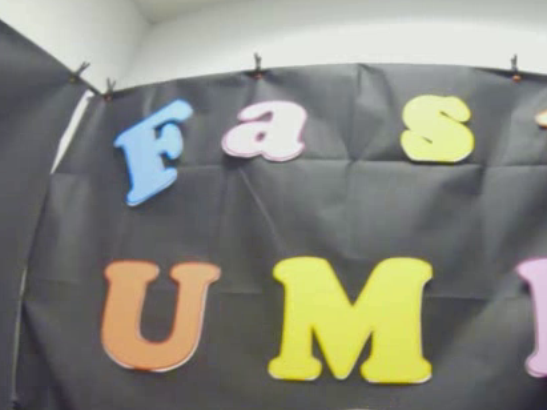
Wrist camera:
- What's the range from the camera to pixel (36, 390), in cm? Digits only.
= 88.0
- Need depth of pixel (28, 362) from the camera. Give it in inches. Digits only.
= 36.1
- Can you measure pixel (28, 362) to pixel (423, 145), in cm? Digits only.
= 120.7
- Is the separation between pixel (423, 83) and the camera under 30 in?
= No.
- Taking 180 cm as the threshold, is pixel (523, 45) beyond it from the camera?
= No.
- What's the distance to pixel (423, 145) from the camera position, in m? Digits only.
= 1.053
